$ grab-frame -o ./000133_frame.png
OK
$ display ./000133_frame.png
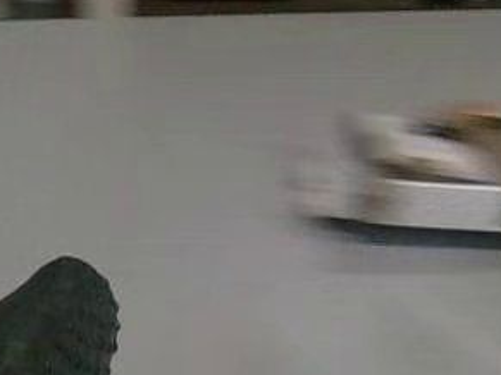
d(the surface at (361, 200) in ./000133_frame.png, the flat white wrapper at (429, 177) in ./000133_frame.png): 0.032m
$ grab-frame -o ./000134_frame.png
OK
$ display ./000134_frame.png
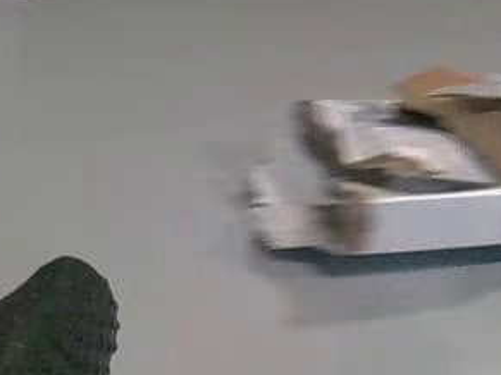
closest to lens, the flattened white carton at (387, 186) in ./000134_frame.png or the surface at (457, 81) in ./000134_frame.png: The flattened white carton at (387, 186) in ./000134_frame.png
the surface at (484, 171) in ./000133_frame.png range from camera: 0.318m
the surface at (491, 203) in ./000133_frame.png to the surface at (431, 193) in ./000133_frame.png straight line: 0.027m
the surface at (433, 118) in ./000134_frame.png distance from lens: 0.288m
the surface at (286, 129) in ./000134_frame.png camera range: 0.319m
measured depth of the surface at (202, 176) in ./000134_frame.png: 0.317m
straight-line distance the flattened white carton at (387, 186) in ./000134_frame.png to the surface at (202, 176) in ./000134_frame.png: 0.092m
